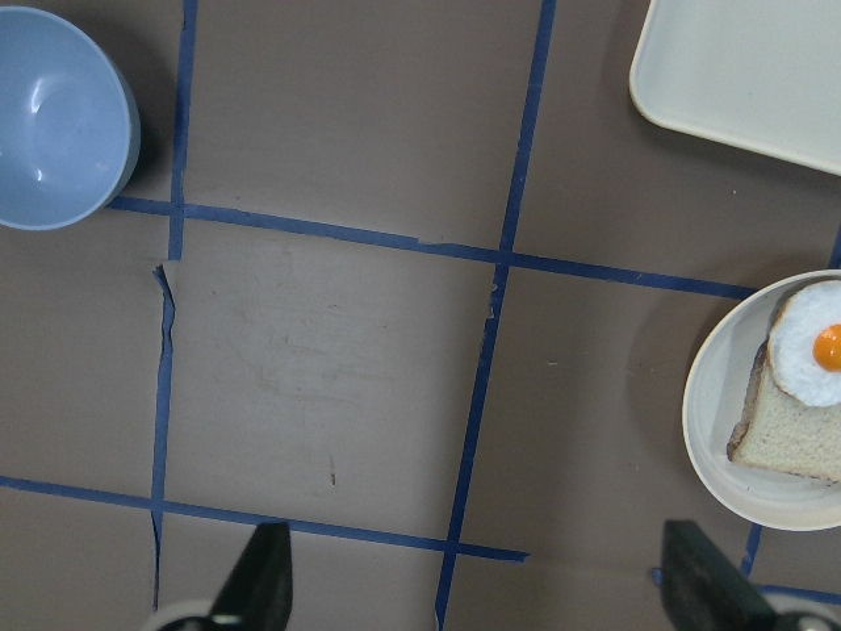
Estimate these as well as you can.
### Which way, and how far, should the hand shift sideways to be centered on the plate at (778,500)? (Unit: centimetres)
26.4 centimetres right

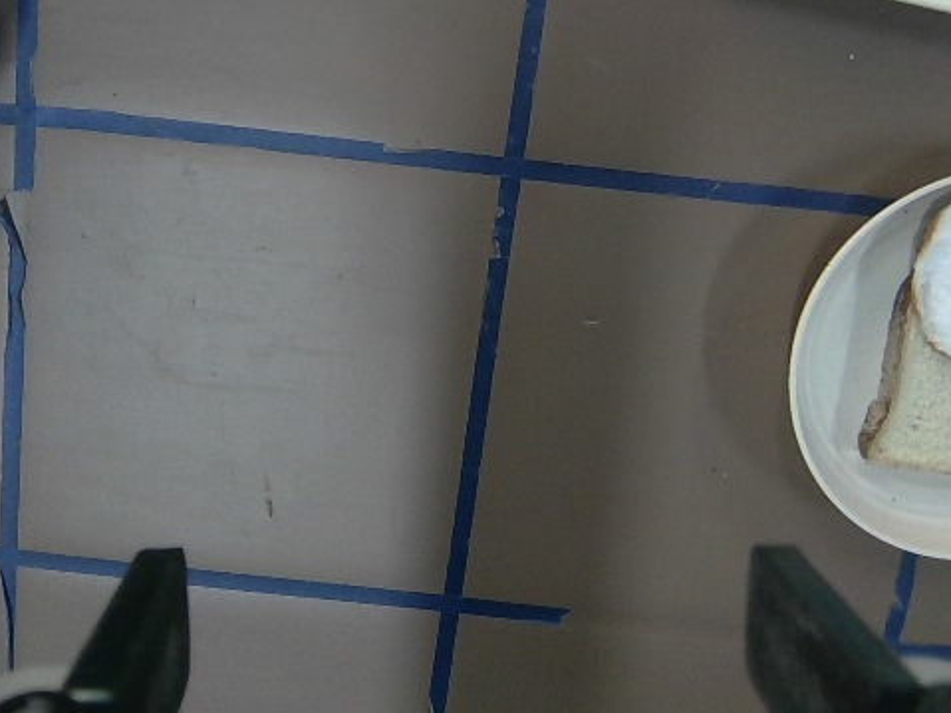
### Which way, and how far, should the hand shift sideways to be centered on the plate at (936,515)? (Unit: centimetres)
27.1 centimetres right

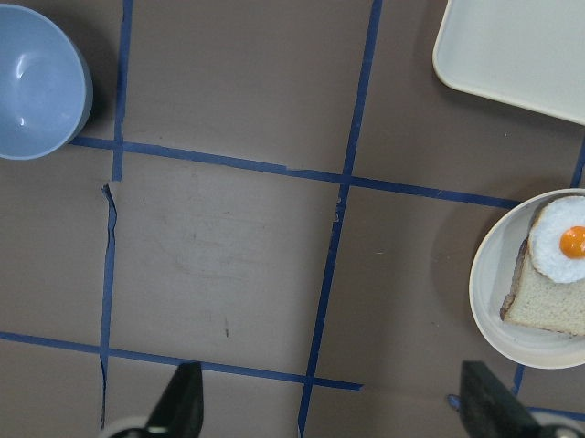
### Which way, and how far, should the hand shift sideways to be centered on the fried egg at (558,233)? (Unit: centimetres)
25.5 centimetres right

